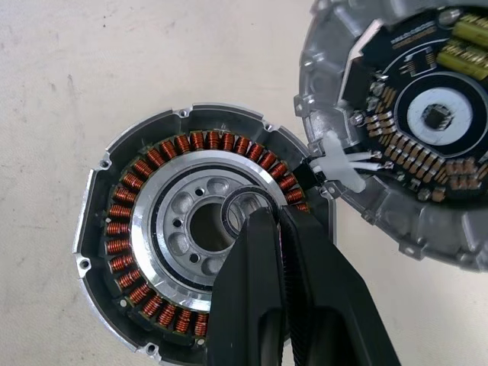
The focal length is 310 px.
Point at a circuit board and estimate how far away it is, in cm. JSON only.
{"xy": [422, 106], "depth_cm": 8.9}
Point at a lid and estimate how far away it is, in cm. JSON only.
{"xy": [397, 93], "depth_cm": 9.3}
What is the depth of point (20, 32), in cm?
14.1
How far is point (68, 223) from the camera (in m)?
0.125
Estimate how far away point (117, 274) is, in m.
0.104
